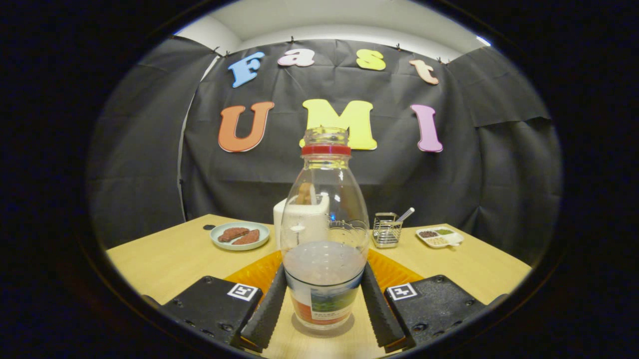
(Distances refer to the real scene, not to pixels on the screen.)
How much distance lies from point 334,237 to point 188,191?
1031 millimetres

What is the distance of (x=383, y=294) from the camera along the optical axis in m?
0.07

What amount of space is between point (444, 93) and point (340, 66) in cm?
66.7

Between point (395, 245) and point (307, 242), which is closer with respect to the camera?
point (307, 242)

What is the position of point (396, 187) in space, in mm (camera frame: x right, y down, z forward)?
(312, 9, 654)

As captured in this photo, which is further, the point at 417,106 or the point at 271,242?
the point at 417,106

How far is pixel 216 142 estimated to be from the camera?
2.319ft

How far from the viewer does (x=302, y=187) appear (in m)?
0.10

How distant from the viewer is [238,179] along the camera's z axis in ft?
2.27

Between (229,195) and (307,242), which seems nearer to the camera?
(307,242)

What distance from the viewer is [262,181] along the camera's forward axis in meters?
0.68

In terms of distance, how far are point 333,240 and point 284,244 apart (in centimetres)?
3.4

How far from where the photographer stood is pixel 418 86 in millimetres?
657

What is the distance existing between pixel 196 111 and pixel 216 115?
219 mm

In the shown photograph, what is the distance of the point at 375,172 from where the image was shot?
656mm

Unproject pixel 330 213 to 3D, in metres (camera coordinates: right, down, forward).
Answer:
(0.004, 0.018, 0.088)

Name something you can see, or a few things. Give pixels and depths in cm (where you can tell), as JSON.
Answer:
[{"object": "wire holder", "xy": [387, 230]}, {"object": "wooden table", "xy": [164, 259]}, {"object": "small divided tray", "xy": [440, 236], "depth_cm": 40.9}, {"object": "white toaster", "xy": [304, 217], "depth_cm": 8.8}, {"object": "pale plate", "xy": [239, 236], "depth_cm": 44.6}, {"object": "orange coaster", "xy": [254, 271], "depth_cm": 9.2}]

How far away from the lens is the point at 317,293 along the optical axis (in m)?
0.08
